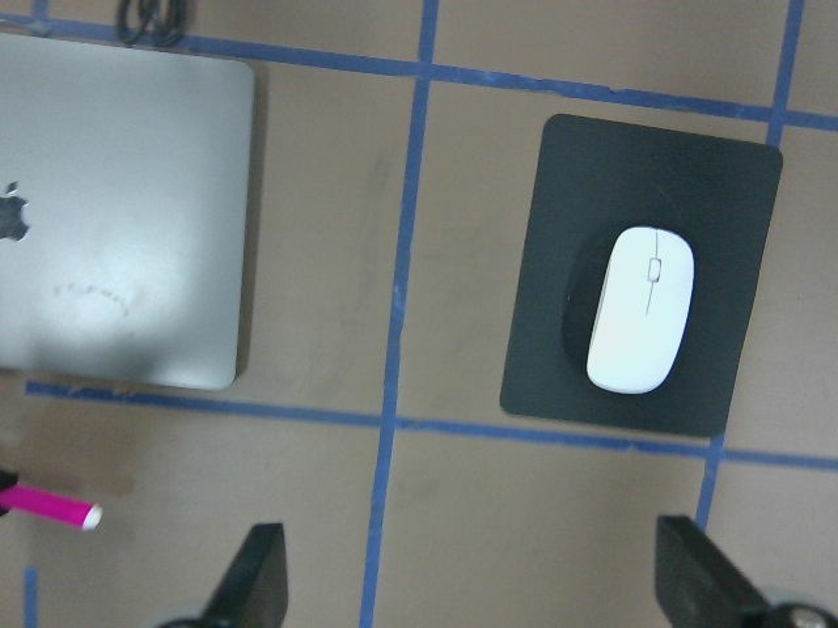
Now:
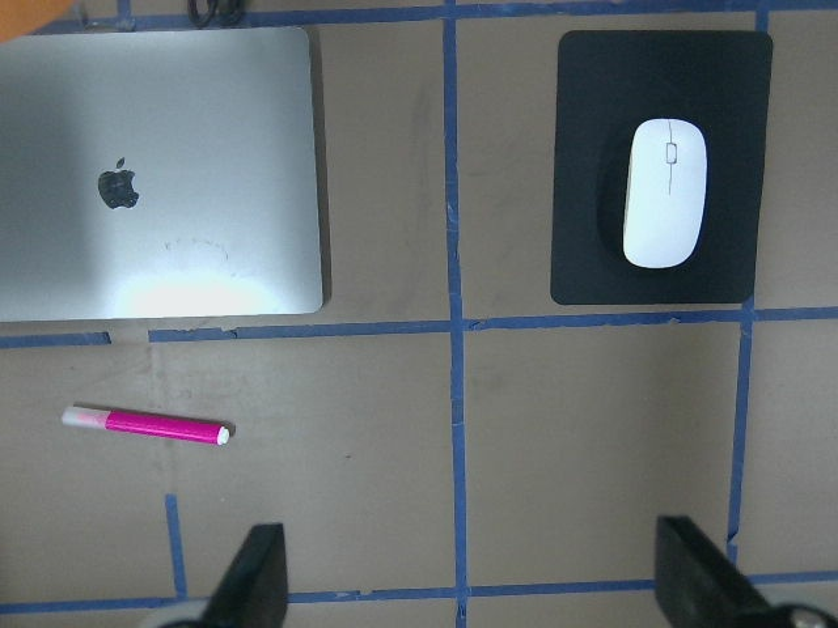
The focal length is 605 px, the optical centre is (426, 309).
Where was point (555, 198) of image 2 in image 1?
[518, 296]
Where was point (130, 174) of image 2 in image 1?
[21, 202]
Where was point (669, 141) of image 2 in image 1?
[654, 255]
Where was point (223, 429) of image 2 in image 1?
[96, 508]
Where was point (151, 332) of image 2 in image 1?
[29, 385]
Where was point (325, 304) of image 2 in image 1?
[237, 380]
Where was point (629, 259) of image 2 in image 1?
[591, 376]
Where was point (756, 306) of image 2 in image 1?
[725, 445]
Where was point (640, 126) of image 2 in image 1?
[624, 232]
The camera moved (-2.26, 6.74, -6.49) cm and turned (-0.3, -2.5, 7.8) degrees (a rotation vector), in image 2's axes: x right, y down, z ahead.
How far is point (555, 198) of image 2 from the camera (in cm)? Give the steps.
Same point in image 1: (518, 296)
Lens distortion: small
With the camera's turn undone = (518, 296) rotated by (0.3, 2.5, -7.8) degrees = (542, 278)
Shift in y = 278 - 198 = 80 px
Pixels from centre = 278 - 309 = -31 px
Depth = (focal length · move down - pixels from centre · move ahead) / shift = (605 · 6.74 - (-31) · (-6.49)) / 80 = (4077.7 - 201.19) / 80 = 3876.51 / 80 = 48.5 cm
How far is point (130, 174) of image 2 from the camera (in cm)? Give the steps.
Same point in image 1: (21, 202)
Lens distortion: small
With the camera's turn undone = (21, 202) rotated by (0.3, 2.5, -7.8) degrees = (47, 254)
Shift in x = 47 - 130 = -83 px
Pixels from centre = 47 - 426 = -379 px
Depth = (focal length · move right - pixels from centre · move ahead) / shift = (605 · (-2.26) - (-379) · (-6.49)) / (-83) = (-1367.3 - 2459.71) / (-83) = -3827.01 / (-83) = 46.1 cm
